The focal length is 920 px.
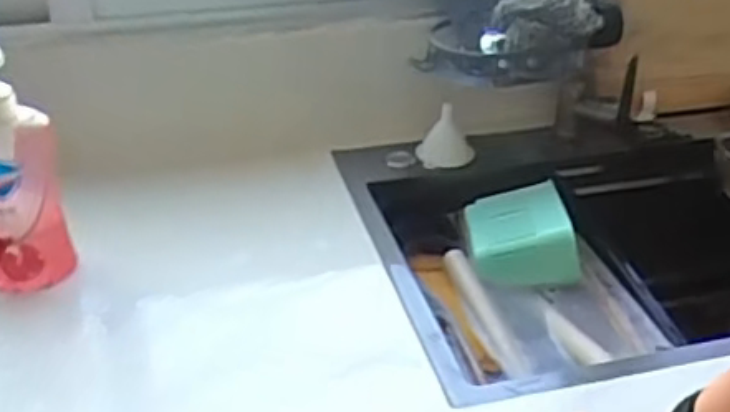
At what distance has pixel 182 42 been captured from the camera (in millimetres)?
986

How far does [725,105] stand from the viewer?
46.82 inches

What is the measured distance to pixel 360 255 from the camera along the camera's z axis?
123.6 centimetres

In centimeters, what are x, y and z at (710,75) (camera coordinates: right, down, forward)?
(45.2, -17.1, 118.1)

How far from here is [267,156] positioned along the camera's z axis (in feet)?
3.617

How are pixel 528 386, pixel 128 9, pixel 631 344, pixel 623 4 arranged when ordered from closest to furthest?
pixel 528 386 → pixel 631 344 → pixel 128 9 → pixel 623 4

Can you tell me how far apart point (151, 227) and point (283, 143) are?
8.07 inches

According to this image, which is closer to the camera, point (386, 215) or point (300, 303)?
point (386, 215)

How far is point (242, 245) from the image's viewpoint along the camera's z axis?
3.936ft

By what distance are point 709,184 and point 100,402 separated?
2.780 ft

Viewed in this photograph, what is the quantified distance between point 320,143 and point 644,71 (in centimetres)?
41.8

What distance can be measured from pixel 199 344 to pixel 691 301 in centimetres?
66.2

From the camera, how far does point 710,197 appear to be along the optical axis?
1.140 metres

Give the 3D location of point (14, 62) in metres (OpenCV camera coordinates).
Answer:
(-0.366, -0.151, 0.979)

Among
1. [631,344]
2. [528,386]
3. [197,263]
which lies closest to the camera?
[528,386]

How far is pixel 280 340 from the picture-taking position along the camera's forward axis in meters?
1.297

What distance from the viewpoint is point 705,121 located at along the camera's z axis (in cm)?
119.3

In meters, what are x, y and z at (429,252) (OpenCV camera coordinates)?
(0.073, 0.052, 1.033)

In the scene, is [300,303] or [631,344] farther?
[300,303]

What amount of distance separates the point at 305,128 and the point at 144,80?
188 millimetres

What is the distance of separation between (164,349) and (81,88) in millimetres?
407

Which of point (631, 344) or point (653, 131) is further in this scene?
point (653, 131)

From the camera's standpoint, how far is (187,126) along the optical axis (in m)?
1.048
